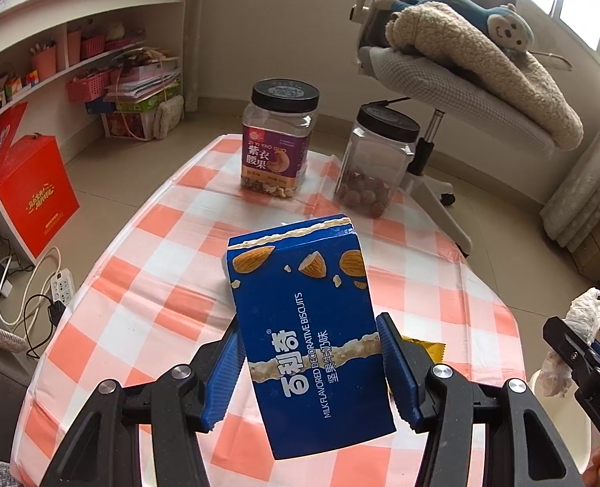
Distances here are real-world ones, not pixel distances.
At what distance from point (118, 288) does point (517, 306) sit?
1.055 m

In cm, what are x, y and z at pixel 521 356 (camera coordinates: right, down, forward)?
(33.6, 16.9, 27.5)

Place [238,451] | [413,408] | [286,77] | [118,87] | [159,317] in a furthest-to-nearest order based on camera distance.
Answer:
[286,77], [118,87], [159,317], [238,451], [413,408]

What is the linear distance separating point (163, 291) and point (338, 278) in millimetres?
255

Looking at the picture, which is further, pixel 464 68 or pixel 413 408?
pixel 464 68

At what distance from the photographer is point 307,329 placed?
9.9cm

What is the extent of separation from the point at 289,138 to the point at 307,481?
39.1 centimetres

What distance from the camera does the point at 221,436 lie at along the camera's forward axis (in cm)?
19.1

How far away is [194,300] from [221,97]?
1220mm

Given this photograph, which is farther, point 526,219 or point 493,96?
point 526,219

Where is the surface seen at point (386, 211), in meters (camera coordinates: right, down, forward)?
(0.142, -0.054, 0.427)

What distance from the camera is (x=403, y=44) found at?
0.358 m

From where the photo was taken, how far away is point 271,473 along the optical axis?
0.567 ft

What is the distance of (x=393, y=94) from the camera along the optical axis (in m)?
1.007

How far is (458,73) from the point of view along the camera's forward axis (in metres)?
0.368

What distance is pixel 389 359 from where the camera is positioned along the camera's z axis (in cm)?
9.1

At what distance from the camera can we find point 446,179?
44.54 inches

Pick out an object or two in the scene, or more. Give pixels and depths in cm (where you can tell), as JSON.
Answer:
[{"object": "red box", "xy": [30, 187]}, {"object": "blue biscuit box", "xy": [305, 314], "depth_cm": 10.0}, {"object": "checked tablecloth", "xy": [152, 278], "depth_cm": 29.2}, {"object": "yellow wrapper", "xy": [436, 350]}]
